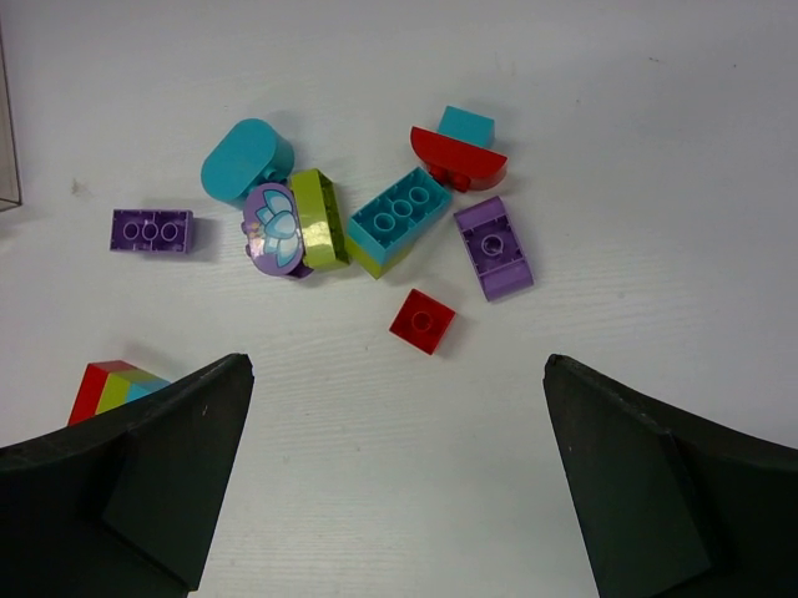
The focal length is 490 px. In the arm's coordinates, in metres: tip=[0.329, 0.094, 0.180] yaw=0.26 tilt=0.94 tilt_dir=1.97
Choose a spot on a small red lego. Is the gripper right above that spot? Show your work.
Small red lego: pixel (423, 320)
Going straight down, the gripper lands at: (452, 346)
Offset right in the picture ≈ -0.016 m
Offset up in the picture ≈ 0.017 m
Picture right, in the arm's axes = (cos(yaw), sin(yaw)) = (cos(0.26), sin(0.26)) = (0.966, 0.257)
Picture up, in the arm's axes = (-sin(yaw), cos(yaw)) = (-0.257, 0.966)
Move = offset right × picture right + offset up × picture up = -0.016 × (0.966, 0.257) + 0.017 × (-0.257, 0.966) = (-0.020, 0.012) m
Target = tip + move = (0.329, 0.094) + (-0.020, 0.012) = (0.309, 0.106) m
Distance to move = √((-0.020)² + 0.012²) = 0.023 m
Lined up (within 0.02 m)? 0.023 ≥ 0.02, so no
